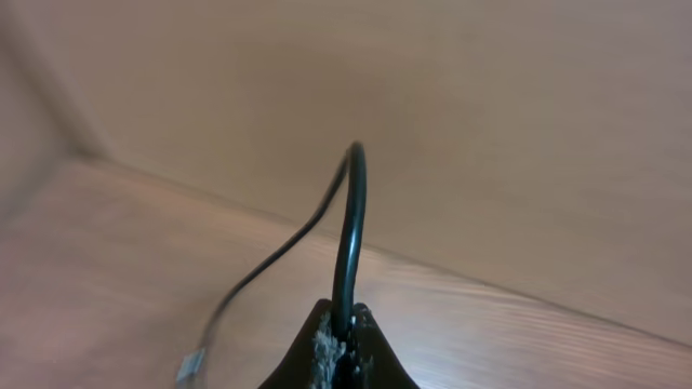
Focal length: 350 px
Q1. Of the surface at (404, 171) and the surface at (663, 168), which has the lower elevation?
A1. The surface at (404, 171).

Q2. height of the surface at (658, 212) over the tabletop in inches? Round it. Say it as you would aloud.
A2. Ten inches.

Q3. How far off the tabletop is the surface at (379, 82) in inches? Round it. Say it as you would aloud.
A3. Twelve inches.

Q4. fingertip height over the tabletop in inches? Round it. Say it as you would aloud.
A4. Fifteen inches.

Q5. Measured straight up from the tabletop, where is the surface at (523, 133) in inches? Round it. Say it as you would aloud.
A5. Eleven inches.

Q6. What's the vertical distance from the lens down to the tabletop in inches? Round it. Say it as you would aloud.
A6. Nineteen inches.

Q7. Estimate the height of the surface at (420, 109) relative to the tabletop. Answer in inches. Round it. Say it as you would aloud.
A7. Eleven inches.

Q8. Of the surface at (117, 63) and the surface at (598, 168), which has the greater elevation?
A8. The surface at (598, 168).

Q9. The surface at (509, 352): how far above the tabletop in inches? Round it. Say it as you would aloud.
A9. Zero inches.

